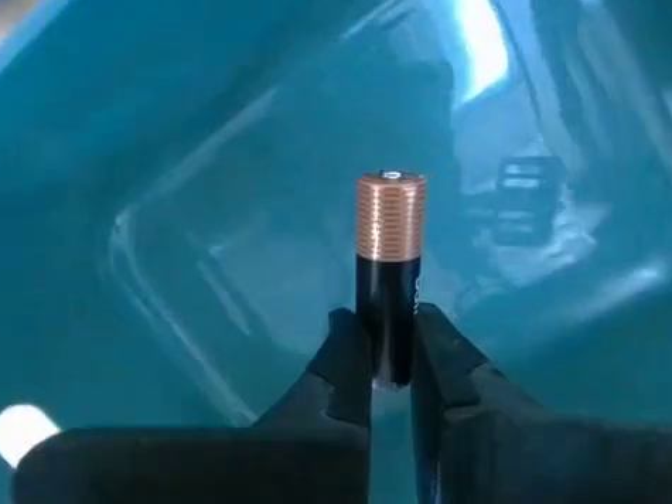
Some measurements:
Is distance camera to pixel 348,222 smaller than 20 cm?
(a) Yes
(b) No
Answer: (a)
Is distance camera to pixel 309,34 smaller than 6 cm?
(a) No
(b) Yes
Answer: (a)
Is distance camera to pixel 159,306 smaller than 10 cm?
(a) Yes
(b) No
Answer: (b)
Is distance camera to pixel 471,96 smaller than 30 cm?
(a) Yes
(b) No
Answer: (a)
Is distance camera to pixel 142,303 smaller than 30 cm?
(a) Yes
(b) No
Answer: (a)
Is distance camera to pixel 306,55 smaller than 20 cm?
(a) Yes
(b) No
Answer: (a)
